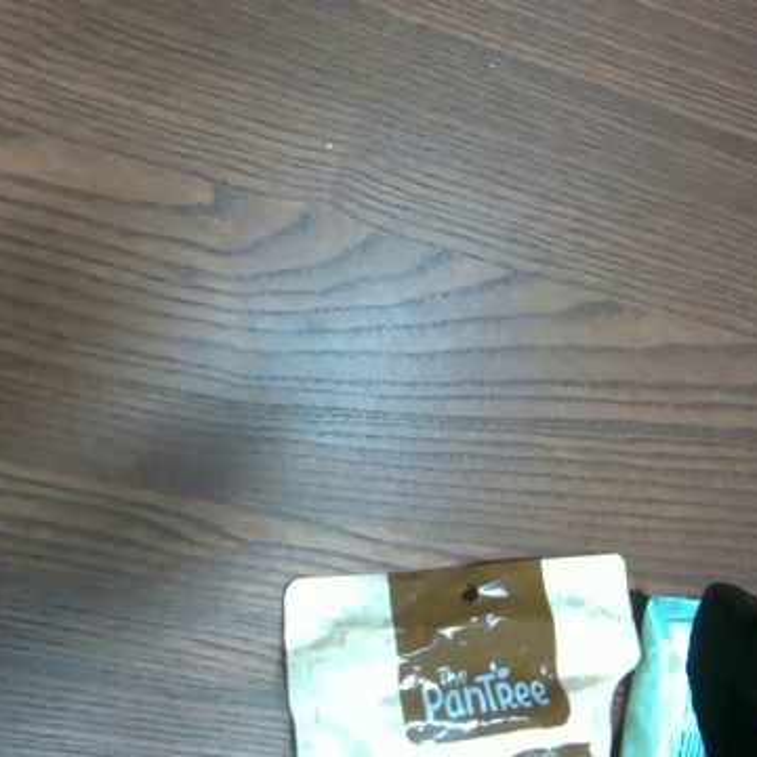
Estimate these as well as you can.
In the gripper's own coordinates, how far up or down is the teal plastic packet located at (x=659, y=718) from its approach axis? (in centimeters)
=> 18.8 cm down
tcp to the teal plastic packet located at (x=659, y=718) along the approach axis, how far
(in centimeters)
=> 12.9 cm
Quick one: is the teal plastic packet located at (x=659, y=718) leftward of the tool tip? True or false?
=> false
